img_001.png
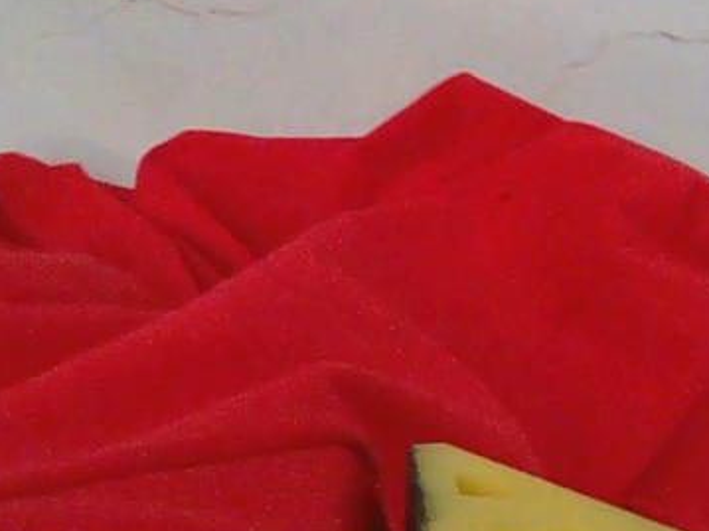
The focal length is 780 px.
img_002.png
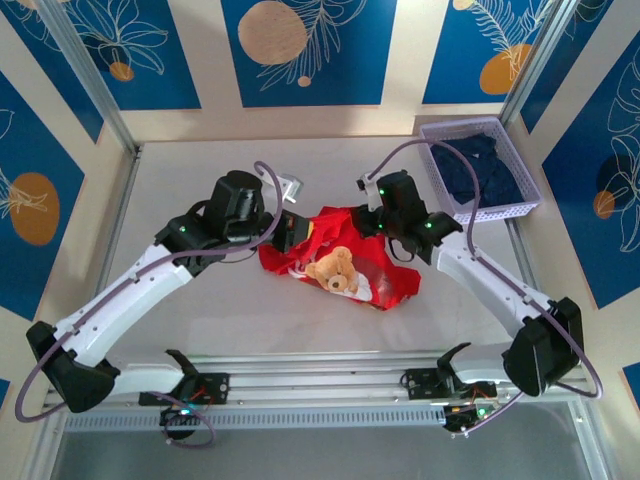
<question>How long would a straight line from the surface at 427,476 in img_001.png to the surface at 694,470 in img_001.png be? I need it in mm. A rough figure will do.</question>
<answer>188 millimetres</answer>
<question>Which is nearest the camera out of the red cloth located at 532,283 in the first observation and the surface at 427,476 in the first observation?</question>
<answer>the surface at 427,476 in the first observation</answer>
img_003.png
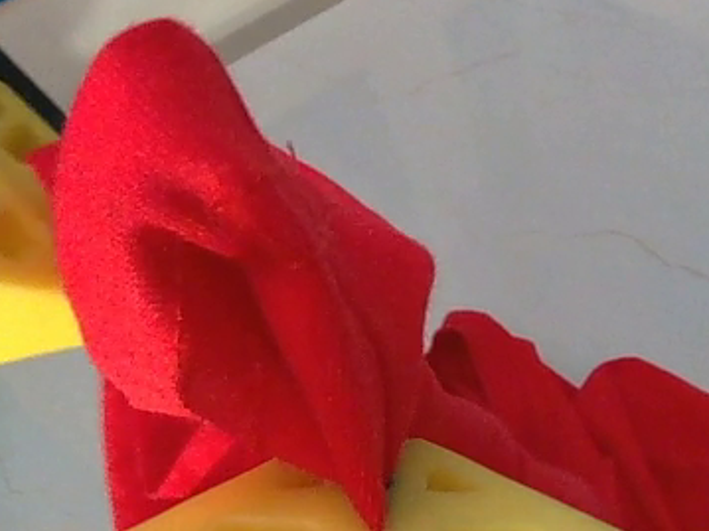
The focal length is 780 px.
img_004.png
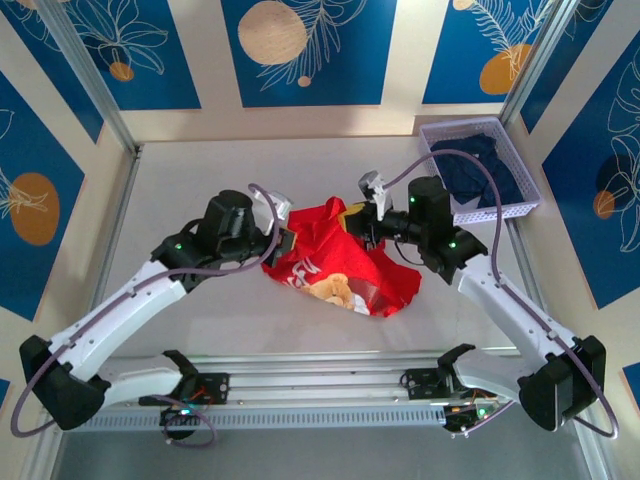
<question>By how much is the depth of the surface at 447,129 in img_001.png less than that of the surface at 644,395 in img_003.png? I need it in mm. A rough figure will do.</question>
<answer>62 millimetres</answer>
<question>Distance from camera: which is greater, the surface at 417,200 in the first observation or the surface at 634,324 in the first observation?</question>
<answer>the surface at 417,200 in the first observation</answer>
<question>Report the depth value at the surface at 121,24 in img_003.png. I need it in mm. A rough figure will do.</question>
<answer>713 millimetres</answer>
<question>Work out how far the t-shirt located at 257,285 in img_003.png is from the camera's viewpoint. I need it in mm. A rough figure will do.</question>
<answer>75 millimetres</answer>
